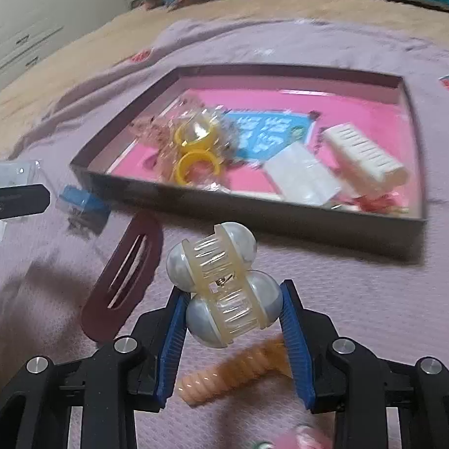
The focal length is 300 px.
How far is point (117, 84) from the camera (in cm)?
43.1
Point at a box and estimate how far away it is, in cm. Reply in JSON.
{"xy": [302, 220], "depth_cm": 19.1}
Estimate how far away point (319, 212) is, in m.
0.18
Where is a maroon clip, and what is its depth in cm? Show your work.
Position in the image: (124, 279)
Endpoints: (104, 267), (146, 291)
Size in the image = sqrt((146 - 104)**2 + (291 - 267)**2) = 48 px
Real size ~ 3.4 cm
Depth = focal length * real size / size in the image = 300 * 3.4 / 48 = 21.2 cm
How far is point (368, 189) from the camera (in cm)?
20.0
